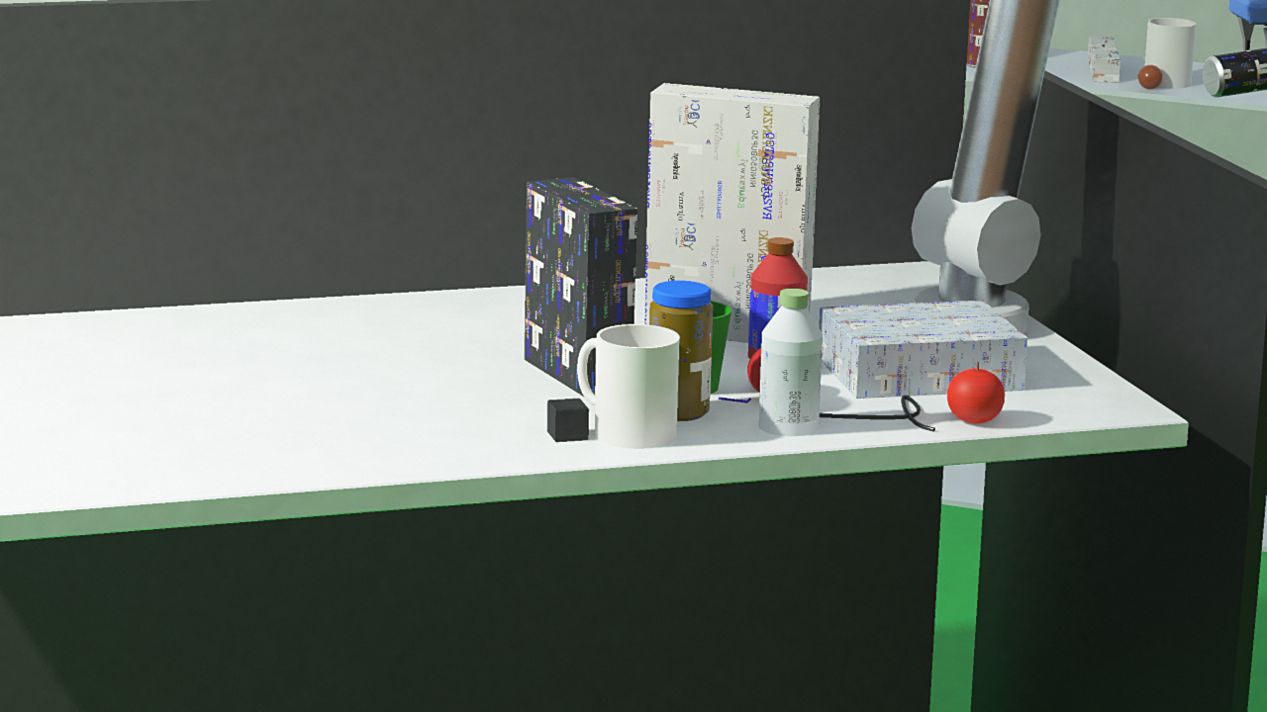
So how far away from us is the cube at column 567, row 419 in this picture? In meters, please. Number only.
=> 3.35
Depth comparison between the mug at column 633, row 385 and the point at column 639, row 274: which is farther?
=> point at column 639, row 274
Can you measure the mug at column 633, row 385 to the box at column 919, row 346? In meters, please. Number only.
=> 0.38
What's the depth of the point at column 11, row 44 in this frame? In meters, please. Number only.
=> 3.66
How far does the camera sit from the box at column 919, row 346? In meters, please. Number only.
=> 3.53
